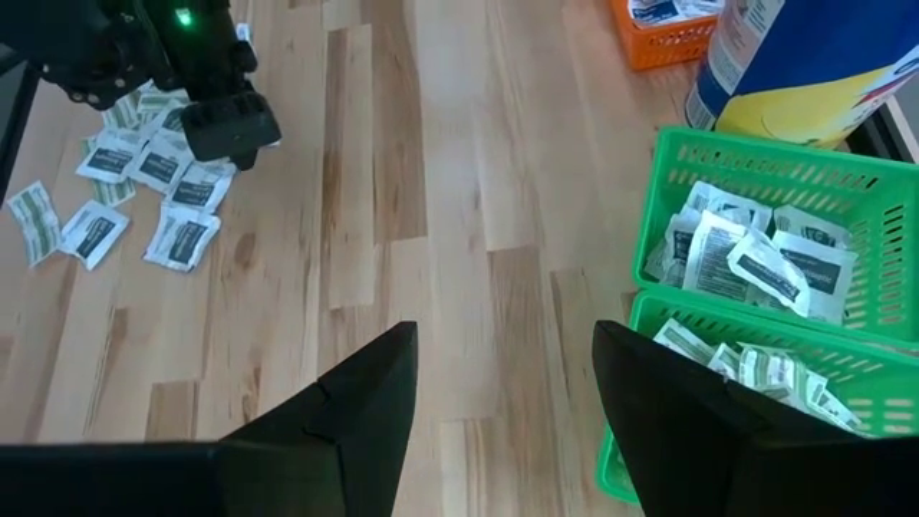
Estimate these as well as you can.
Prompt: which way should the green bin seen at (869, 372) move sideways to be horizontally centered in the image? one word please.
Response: left

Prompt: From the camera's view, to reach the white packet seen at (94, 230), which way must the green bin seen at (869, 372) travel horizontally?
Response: left

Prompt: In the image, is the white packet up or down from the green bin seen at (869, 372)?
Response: up

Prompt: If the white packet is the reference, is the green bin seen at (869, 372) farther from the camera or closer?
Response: closer

